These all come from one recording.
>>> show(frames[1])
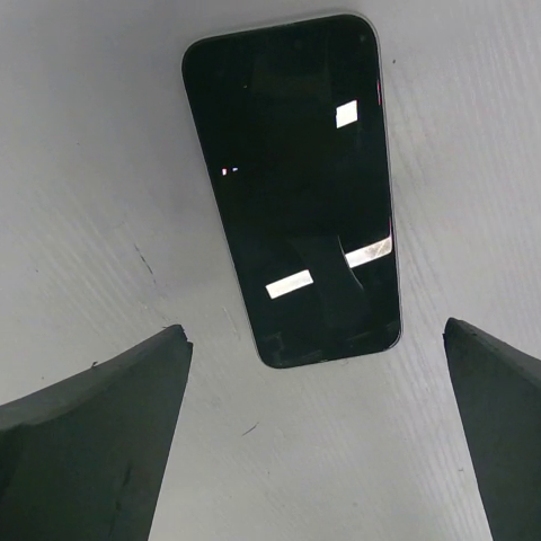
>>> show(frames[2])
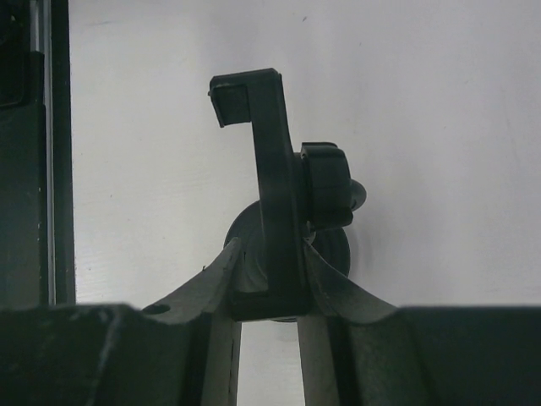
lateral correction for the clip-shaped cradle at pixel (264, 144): 0.1 centimetres left
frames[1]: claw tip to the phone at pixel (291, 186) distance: 6.2 centimetres
